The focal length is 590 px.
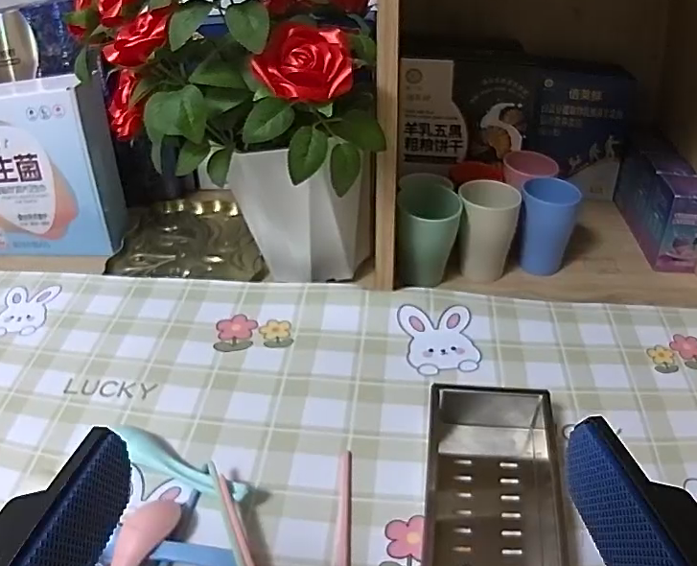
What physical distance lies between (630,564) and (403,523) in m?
0.35

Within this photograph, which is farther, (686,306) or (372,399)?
(686,306)

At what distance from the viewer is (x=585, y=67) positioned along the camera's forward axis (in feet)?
2.47

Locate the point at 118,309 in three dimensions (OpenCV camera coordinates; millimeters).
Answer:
(-251, 29, 614)

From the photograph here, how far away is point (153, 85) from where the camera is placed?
1.584 feet

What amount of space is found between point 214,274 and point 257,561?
0.40 metres

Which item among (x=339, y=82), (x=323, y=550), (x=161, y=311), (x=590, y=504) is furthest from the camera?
(x=161, y=311)

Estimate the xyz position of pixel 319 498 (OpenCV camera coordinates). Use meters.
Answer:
(-0.021, 0.161, 0.425)

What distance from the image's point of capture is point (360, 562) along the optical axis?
1.246 ft

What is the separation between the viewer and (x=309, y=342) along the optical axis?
1.869 ft

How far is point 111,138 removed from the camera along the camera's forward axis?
0.72m

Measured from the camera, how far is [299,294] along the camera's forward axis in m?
0.63

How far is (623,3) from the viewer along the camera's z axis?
0.73 m

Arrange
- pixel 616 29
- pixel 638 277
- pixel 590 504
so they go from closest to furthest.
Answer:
pixel 590 504 < pixel 638 277 < pixel 616 29

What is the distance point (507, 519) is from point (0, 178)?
28.10 inches

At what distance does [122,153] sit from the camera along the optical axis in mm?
777

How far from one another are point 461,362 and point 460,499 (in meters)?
0.15

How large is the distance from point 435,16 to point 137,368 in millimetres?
613

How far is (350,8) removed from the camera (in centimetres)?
54.7

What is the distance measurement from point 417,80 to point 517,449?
457 mm

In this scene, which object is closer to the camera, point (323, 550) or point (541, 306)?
point (323, 550)

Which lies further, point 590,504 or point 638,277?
point 638,277

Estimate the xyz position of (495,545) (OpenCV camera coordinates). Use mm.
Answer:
(105, 188, 387)
